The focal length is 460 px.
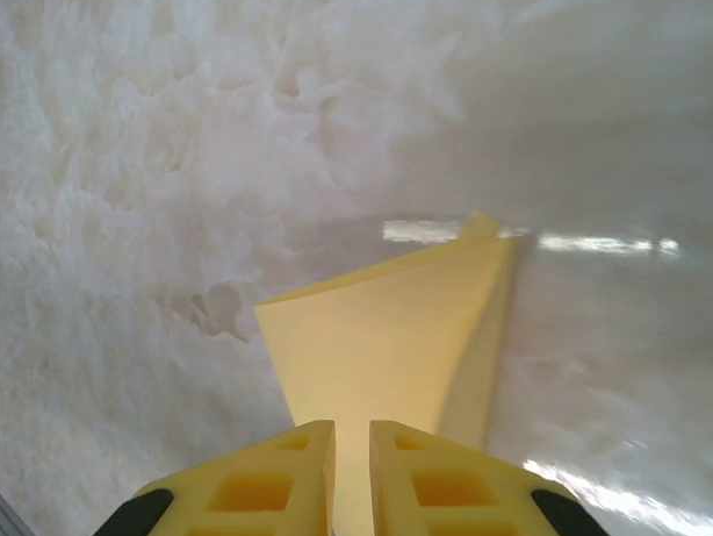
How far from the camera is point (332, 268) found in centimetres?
17.4

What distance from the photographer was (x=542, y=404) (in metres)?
0.132

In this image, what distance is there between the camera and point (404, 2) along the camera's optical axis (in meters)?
0.145

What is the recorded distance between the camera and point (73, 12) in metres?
0.276

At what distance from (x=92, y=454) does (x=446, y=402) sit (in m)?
0.308

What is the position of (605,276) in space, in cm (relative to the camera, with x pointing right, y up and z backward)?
(6.5, -0.2, -11.9)

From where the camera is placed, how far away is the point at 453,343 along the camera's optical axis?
5.49 inches

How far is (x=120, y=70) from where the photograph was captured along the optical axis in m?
0.251

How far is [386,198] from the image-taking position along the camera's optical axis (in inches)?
6.18

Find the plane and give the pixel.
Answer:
[380,347]

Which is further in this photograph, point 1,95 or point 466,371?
point 1,95

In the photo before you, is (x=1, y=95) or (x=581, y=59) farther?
(x=1, y=95)

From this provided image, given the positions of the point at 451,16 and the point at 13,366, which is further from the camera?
the point at 13,366

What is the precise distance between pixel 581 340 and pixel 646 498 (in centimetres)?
4.3

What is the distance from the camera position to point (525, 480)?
6.5 centimetres

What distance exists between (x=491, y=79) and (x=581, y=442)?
10.6 cm

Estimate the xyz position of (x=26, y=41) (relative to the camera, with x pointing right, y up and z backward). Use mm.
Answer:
(-238, 163, -324)

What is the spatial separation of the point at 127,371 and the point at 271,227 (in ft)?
0.543
